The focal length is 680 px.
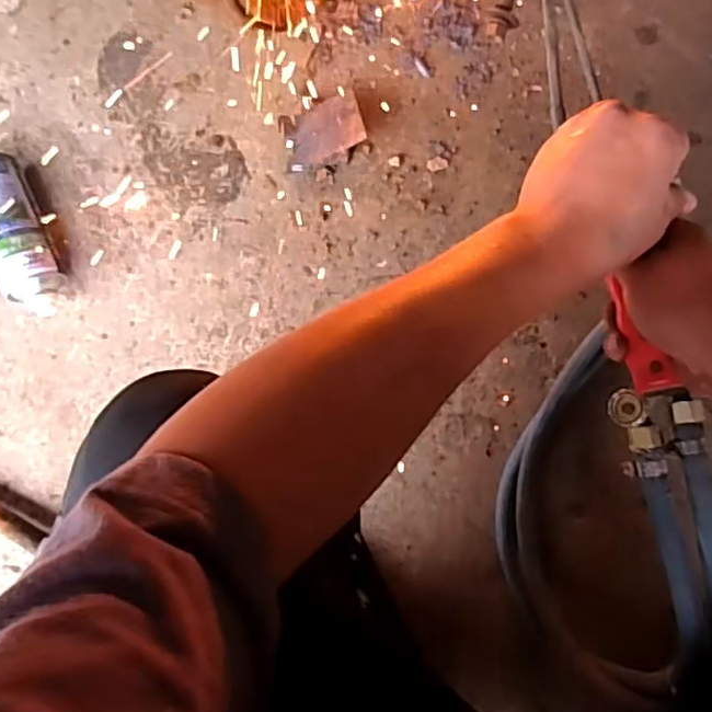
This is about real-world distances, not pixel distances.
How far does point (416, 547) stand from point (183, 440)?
470 millimetres

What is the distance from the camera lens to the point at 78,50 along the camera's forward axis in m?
0.81

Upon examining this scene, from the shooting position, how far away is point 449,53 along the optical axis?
0.71 meters

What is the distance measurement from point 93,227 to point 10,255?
90 mm

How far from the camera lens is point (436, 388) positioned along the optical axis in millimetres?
344

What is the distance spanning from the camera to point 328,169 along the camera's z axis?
73.4 centimetres

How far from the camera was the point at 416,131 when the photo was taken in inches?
28.22

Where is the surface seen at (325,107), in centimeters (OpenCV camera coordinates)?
(-2.9, -26.3, 71.9)

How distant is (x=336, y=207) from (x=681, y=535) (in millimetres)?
477

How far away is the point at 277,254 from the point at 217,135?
6.08 inches

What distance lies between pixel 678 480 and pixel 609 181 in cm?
19.4

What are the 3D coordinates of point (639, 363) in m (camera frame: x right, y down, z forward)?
(0.184, 0.004, 0.427)

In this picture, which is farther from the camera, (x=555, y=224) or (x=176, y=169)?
(x=176, y=169)

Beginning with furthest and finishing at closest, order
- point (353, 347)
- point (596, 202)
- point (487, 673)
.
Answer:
point (487, 673) > point (596, 202) > point (353, 347)

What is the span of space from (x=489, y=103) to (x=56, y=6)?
1.713 ft

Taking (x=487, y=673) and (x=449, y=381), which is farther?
(x=487, y=673)

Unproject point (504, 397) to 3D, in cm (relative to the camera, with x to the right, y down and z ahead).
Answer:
(15.5, 4.1, 69.3)

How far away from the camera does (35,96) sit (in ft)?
2.70

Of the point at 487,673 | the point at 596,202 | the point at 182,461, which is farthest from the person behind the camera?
the point at 487,673

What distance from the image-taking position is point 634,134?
351mm

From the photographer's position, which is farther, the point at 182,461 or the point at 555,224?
the point at 555,224

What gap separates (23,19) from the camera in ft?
2.72

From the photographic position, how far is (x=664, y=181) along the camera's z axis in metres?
0.36
